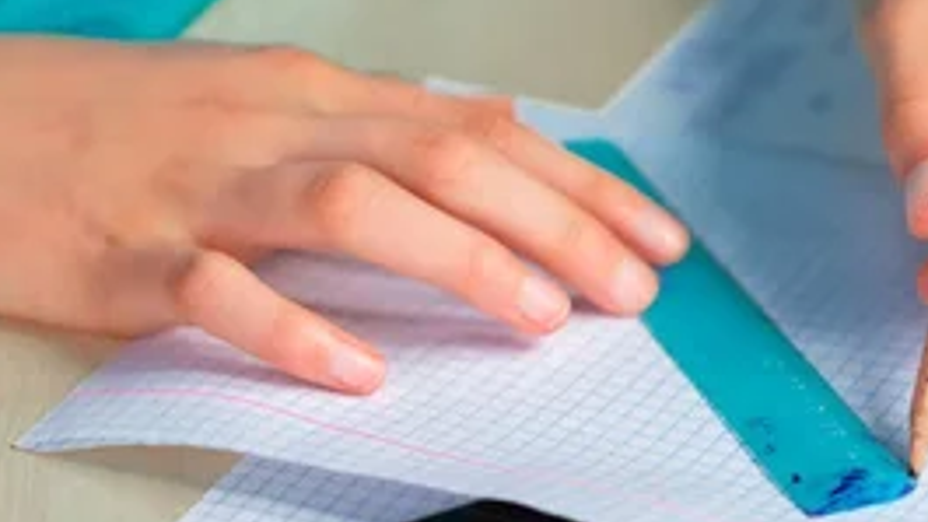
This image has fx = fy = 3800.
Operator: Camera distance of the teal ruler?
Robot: approx. 77.7 cm
